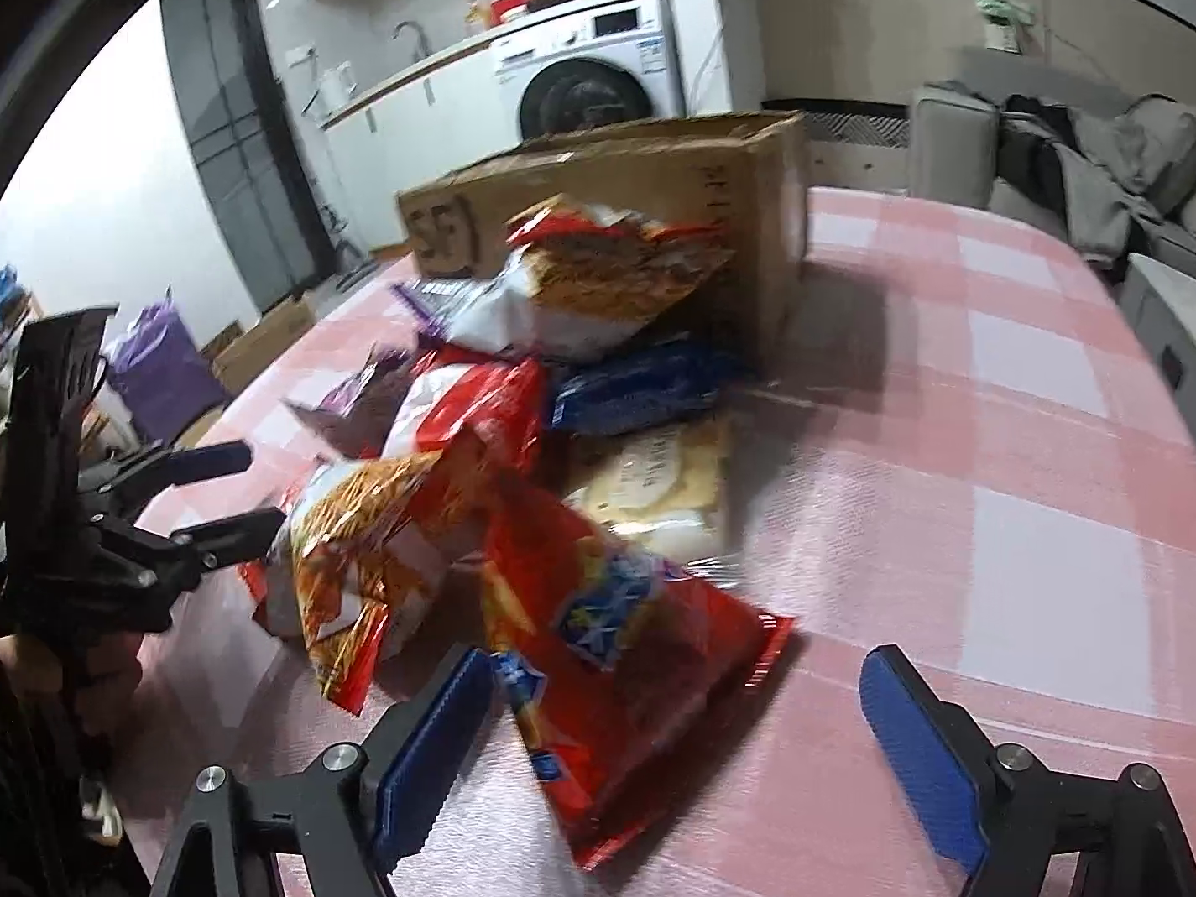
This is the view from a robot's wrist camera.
Q: How wide does the hand have to open to take the blue packet @ [649, 388] in millimetres? Just the number.
A: 32
Q: Give the true size of the blue packet @ [649, 388] along its longest axis. Use millimetres. Just the number.
A: 83
Q: I want to know how far the blue packet @ [649, 388] is from the red chip bag @ [457, 388]. Use millimetres. Just the number.
A: 81
